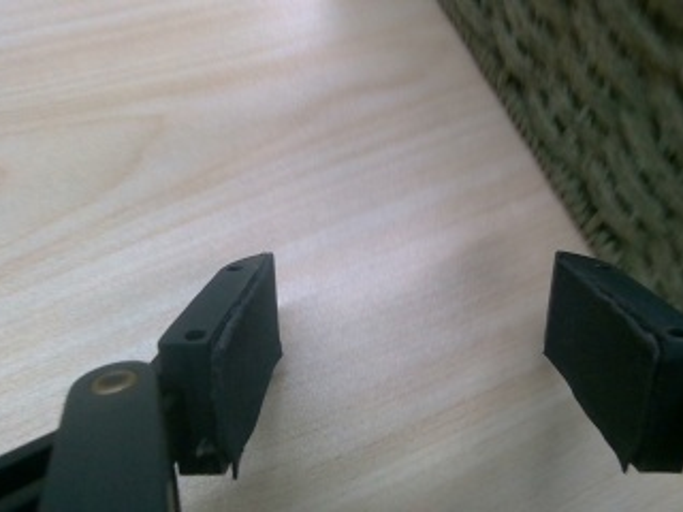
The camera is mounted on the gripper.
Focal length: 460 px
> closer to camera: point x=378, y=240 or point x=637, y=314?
point x=637, y=314
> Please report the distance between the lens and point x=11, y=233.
12.8 centimetres
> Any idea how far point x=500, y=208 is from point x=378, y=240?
4.0 centimetres
